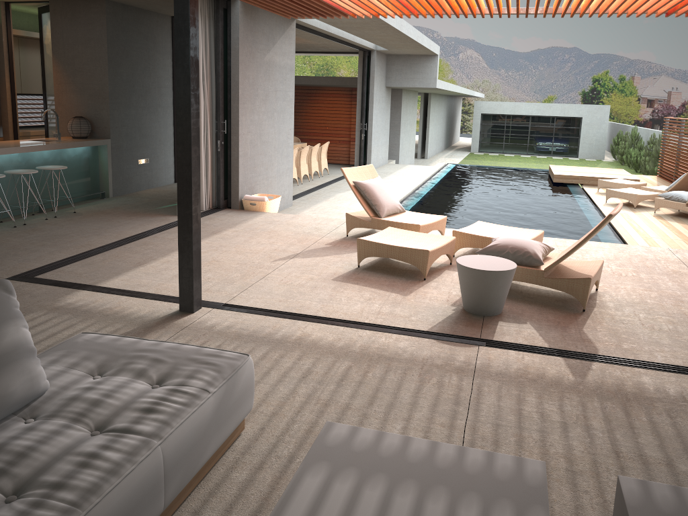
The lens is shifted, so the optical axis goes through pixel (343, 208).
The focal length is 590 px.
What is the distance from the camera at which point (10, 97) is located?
31.4ft

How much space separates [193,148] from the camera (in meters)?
4.27

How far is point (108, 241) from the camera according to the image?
21.4 feet

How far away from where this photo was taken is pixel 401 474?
87.2 inches

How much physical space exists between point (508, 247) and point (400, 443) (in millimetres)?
3083

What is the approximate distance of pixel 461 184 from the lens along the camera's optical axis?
14.5 meters

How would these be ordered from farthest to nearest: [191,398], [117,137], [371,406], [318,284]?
[117,137] → [318,284] → [371,406] → [191,398]

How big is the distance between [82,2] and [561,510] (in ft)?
29.8

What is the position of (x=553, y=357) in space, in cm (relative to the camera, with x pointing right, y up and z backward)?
(138, -98, -390)

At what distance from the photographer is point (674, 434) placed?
9.89 ft

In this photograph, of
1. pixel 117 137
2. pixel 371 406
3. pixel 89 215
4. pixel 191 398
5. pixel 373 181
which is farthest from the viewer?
pixel 117 137

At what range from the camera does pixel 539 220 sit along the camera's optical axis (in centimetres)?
1023

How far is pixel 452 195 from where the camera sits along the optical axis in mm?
12624

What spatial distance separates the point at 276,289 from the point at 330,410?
6.87 ft

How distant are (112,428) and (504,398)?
210cm

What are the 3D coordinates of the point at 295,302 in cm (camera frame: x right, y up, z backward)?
(-40, -77, -484)

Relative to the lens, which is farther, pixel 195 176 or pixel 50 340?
pixel 195 176

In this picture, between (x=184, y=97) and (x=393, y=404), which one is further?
(x=184, y=97)

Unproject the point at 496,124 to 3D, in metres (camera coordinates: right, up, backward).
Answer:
(8.21, 4.51, -32.03)

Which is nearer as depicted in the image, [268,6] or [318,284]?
[318,284]

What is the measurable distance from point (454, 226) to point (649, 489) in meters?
7.44

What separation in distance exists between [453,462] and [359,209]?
8456mm

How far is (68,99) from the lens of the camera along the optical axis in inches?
362
